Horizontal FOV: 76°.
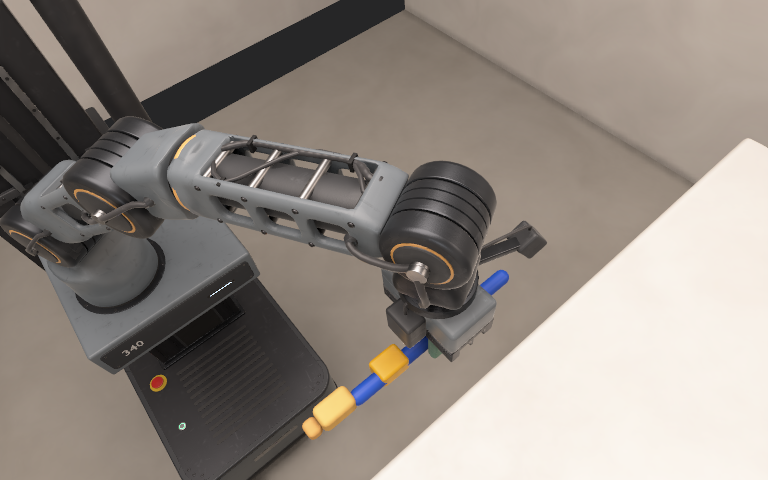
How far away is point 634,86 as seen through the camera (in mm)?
1907

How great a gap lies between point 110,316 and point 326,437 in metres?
0.886

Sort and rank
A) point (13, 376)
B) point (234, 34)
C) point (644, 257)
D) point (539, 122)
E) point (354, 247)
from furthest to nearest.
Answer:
point (234, 34)
point (539, 122)
point (13, 376)
point (644, 257)
point (354, 247)

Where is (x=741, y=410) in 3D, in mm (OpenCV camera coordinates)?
(582, 277, 795)

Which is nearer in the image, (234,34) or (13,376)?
(13,376)

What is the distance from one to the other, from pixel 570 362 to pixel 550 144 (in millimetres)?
1460

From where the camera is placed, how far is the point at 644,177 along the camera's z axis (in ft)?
6.495

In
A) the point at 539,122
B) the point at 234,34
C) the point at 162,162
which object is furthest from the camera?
the point at 234,34

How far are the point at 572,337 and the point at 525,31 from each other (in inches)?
67.90

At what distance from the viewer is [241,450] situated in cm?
126.4

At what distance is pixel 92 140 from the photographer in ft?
2.838

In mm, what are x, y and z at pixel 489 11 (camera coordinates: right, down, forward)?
(491, -1064, 2277)

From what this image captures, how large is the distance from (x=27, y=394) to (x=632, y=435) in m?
1.839

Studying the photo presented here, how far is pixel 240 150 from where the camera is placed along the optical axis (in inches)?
16.75

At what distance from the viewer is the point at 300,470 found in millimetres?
1461

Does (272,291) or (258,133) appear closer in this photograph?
(272,291)

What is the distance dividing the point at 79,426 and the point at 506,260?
1550 mm

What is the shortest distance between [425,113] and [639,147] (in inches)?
36.63

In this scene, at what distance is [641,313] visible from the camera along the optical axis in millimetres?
900

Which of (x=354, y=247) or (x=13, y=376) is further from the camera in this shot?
(x=13, y=376)

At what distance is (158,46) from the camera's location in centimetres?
236.5

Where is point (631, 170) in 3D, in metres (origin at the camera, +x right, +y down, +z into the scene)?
(1.015, -0.285, 2.005)

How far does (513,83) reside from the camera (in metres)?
2.353
